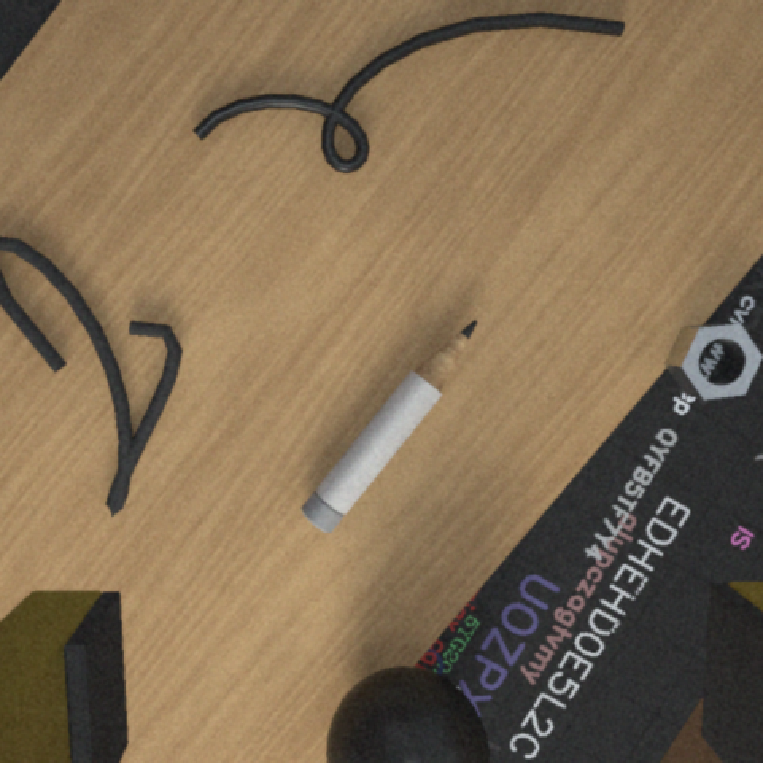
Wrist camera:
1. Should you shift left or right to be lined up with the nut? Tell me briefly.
Right, judging by the image.
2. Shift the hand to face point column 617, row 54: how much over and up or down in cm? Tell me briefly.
Shift it 9.2 centimetres right and 12.6 centimetres up.
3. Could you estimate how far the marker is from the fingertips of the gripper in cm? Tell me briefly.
17.8 centimetres in a straight line.
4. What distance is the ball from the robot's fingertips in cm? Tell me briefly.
approx 17.1 centimetres
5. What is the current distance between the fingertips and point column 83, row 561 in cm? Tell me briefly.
I estimate 22.1 centimetres.
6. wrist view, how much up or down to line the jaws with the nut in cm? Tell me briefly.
Just 1.3 centimetres up.
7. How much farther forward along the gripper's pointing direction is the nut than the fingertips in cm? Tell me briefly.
18.9 centimetres forward.
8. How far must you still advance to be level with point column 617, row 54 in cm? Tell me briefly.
19.9 centimetres from the fingertips.
